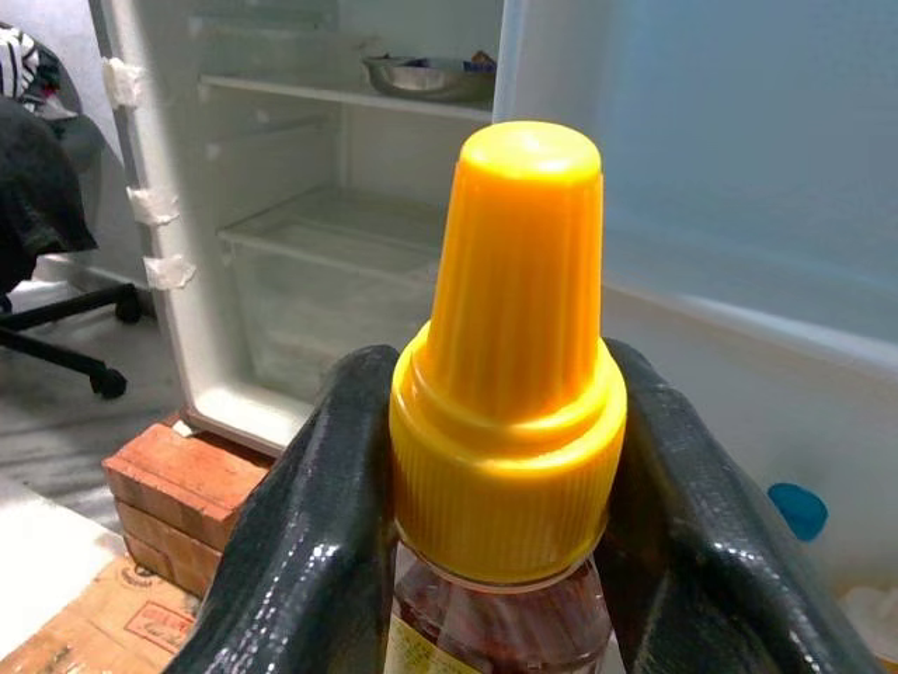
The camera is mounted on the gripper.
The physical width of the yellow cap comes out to one inch.
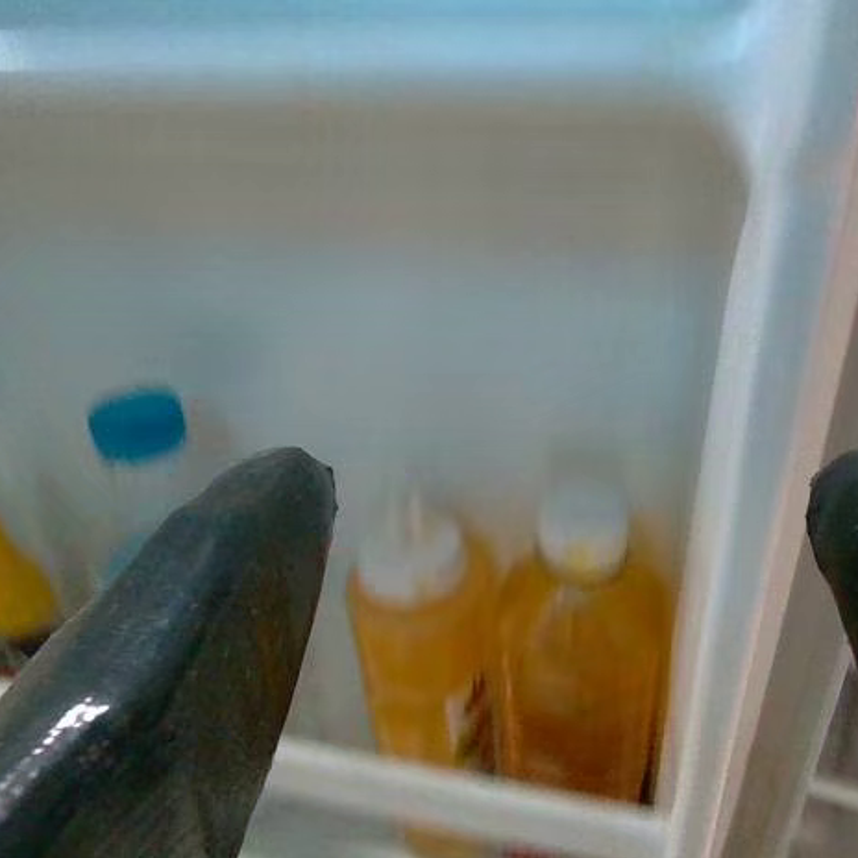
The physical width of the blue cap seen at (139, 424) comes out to one inch.
